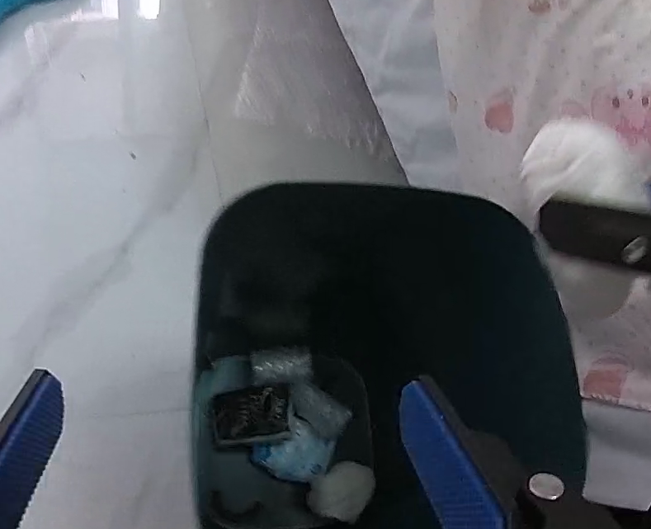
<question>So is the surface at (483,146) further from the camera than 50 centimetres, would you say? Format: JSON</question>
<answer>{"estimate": false}</answer>
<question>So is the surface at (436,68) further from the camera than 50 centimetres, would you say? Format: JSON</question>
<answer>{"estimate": false}</answer>
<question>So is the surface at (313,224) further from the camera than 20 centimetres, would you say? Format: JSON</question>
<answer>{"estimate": true}</answer>
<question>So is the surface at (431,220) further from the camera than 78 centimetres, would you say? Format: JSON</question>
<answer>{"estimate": false}</answer>
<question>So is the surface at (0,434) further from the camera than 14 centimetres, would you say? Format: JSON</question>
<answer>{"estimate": false}</answer>
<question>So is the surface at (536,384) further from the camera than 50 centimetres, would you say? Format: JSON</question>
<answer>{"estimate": false}</answer>
